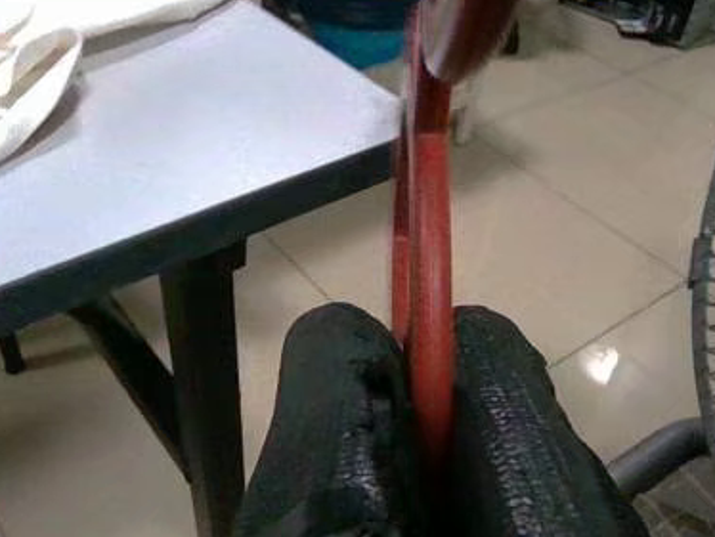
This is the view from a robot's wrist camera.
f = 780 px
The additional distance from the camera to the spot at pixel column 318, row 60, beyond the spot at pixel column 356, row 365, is 23.9 cm.
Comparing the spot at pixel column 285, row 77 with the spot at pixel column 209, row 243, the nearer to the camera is the spot at pixel column 209, row 243.
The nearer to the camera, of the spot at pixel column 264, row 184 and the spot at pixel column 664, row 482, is the spot at pixel column 264, row 184.
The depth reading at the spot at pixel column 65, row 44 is 26.8 cm.
